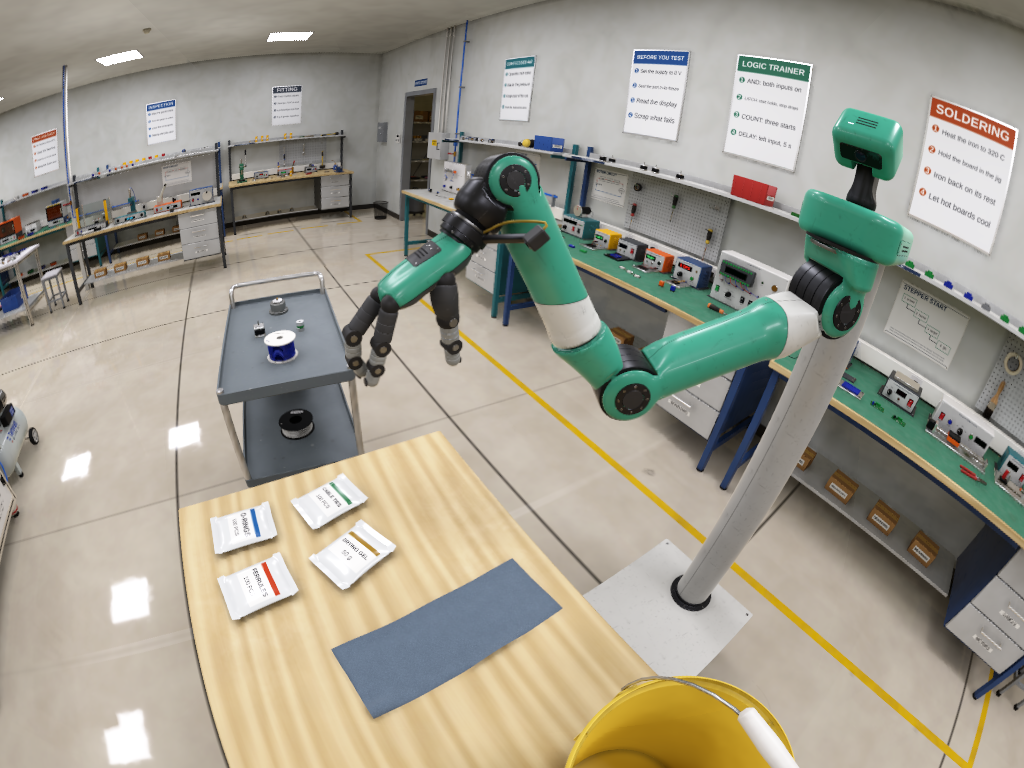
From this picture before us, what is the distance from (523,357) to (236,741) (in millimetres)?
2986

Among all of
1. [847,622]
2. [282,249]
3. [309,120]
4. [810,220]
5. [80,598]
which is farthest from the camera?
[309,120]

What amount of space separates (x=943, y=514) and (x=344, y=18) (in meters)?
7.039

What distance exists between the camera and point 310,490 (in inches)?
37.04

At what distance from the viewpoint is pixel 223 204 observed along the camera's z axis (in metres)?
6.017

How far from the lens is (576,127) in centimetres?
335.5

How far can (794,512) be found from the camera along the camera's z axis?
6.915 ft

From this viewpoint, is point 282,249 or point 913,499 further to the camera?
point 282,249

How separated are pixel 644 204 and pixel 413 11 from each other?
11.584ft

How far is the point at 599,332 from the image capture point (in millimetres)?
640

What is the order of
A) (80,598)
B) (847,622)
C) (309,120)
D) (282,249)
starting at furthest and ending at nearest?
1. (309,120)
2. (282,249)
3. (847,622)
4. (80,598)

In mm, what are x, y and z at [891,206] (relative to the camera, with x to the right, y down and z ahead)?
(2018, -944, 1622)

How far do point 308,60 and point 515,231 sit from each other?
8.035 m

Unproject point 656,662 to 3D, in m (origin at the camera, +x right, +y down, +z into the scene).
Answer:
(0.443, 0.854, 1.131)

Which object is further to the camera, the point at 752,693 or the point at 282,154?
the point at 282,154

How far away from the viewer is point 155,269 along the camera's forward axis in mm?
4478

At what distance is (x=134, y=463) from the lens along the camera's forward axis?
1849 millimetres

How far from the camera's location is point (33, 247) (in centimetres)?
294.3

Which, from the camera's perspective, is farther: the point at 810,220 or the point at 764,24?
the point at 764,24

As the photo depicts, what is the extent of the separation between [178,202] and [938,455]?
6.811m

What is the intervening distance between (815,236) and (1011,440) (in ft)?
7.285

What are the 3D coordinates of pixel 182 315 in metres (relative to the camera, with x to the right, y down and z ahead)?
(-3.138, -0.652, 3.397)

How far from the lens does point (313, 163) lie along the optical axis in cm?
664.1
